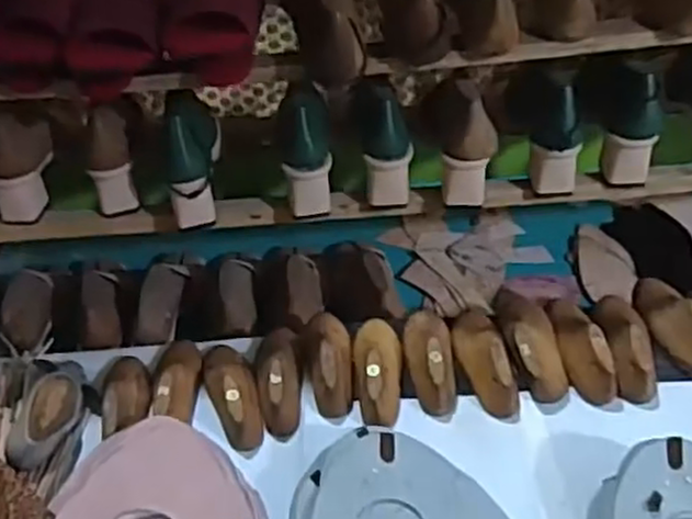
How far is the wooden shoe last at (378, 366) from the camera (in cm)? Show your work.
Opposite edges: (377, 318), (377, 426)
Real size: about 11.4 cm
Size in the image = 426 - 318 = 108 px
Focal length: about 790 px
Distance = focal length * real size / size in the image = 790 * 11.4 / 108 = 83.4 cm
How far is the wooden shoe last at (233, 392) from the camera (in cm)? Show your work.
Opposite edges: (212, 347), (256, 450)
Real size: about 11.9 cm
Size in the image = sqrt((256 - 212)^2 + (450 - 347)^2) = 112 px
Distance = focal length * real size / size in the image = 790 * 11.9 / 112 = 83.9 cm
